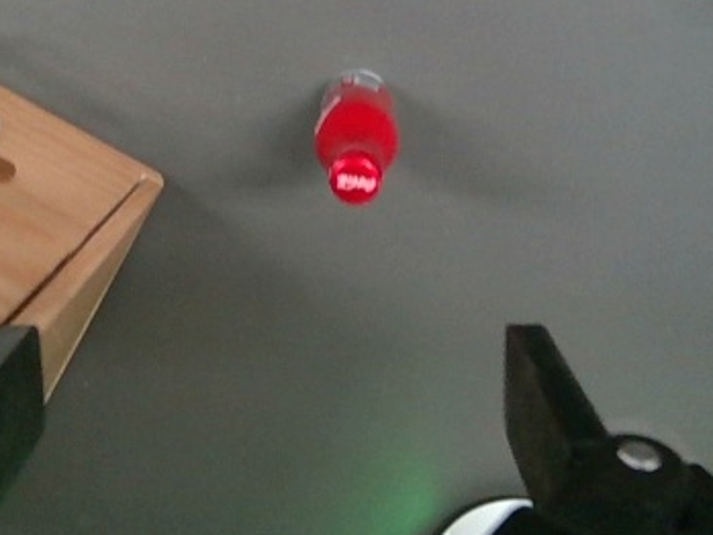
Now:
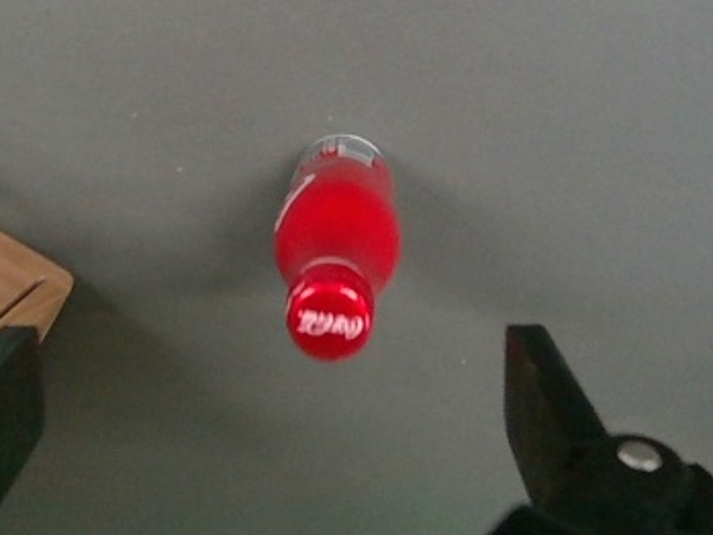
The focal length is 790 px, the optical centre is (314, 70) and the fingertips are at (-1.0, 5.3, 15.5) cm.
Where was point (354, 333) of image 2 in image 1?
[370, 188]
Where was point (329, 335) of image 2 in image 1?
[355, 190]
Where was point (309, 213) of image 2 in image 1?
[339, 119]
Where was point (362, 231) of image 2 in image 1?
[374, 131]
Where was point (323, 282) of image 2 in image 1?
[351, 158]
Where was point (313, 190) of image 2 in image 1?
[340, 106]
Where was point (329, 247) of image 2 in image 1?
[354, 139]
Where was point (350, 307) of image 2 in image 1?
[368, 172]
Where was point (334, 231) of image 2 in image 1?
[356, 130]
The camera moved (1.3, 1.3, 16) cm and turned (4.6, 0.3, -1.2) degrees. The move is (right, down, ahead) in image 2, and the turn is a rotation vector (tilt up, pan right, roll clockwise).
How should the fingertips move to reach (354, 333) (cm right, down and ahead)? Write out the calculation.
Match in image 1: (370, 188)
Lens distortion: small
Without the rotation = (370, 188) rotated by (-4.6, -0.3, 1.2) degrees = (363, 255)
Parallax in y = 255 - 333 = -78 px
Pixels from centre = 255 - 70 = 185 px
Depth = (focal length * move down - pixels from centre * move ahead) / parallax = (790 * 1.3 - 185 * 16) / (-78) = (1027 - 2960) / (-78) = -1933 / (-78) = 24.8 cm
Right of the camera = (x - centre x) * depth / focal length = (354 - 314) * 24.8 / 790 = 1.3 cm
Down from the camera = (y - centre y) * depth / focal length = (333 - 70) * 24.8 / 790 = 8.3 cm
From the fingertips = (right, down, depth) - fingertips = (1.3, 8.3, 24.8) - (-1.0, 5.3, 15.5) = (2.3, 3.0, 9.3) cm
Between the fingers? no
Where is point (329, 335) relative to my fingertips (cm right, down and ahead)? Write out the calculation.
Match in image 1: (355, 190)
Lens distortion: small
Without the rotation = (355, 190) rotated by (-4.6, -0.3, 1.2) degrees = (348, 257)
Parallax in y = 257 - 335 = -78 px
Pixels from centre = 257 - 70 = 187 px
Depth = (focal length * move down - pixels from centre * move ahead) / parallax = (790 * 1.3 - 187 * 16) / (-78) = (1027 - 2992) / (-78) = -1965 / (-78) = 25.2 cm
Right of the camera = (x - centre x) * depth / focal length = (329 - 314) * 25.2 / 790 = 0.5 cm
Down from the camera = (y - centre y) * depth / focal length = (335 - 70) * 25.2 / 790 = 8.5 cm
From the fingertips = (right, down, depth) - fingertips = (0.5, 8.5, 25.2) - (-1.0, 5.3, 15.5) = (1.5, 3.2, 9.7) cm
Between the fingers? no
